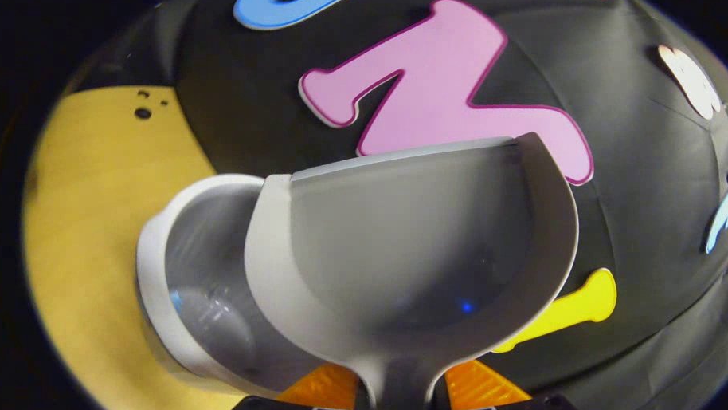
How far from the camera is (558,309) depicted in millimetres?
322

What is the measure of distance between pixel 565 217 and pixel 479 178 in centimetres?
6.4

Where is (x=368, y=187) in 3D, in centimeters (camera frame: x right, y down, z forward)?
(0.3, -1.4, 17.7)

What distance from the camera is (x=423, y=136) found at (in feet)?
1.010

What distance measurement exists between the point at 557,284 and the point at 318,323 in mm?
133

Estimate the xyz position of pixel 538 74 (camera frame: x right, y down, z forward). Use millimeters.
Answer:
(213, -204, 231)

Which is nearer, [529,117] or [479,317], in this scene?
[479,317]

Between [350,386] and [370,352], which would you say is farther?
[370,352]

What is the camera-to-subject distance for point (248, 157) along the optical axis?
422 mm

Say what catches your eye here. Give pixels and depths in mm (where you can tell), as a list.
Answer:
- garbage bin (199, 314)
- dustpan (405, 250): 154 mm

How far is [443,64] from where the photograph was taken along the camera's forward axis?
0.885 feet

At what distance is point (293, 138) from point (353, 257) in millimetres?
288

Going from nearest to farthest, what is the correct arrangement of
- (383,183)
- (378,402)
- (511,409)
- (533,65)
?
(511,409)
(378,402)
(383,183)
(533,65)

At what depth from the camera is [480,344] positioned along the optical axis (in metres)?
0.093

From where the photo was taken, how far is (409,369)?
0.092 m

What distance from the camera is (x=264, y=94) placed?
1.219ft

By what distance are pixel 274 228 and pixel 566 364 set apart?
70.8cm

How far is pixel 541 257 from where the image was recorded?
0.116 meters
